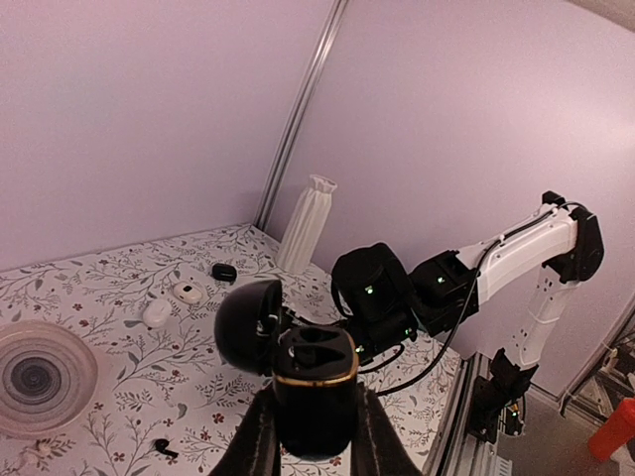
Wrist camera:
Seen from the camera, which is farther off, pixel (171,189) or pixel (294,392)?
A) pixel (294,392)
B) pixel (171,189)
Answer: B
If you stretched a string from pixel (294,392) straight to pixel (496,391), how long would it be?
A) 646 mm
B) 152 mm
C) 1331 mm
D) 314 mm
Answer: A
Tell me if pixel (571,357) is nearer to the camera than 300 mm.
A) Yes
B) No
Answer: B
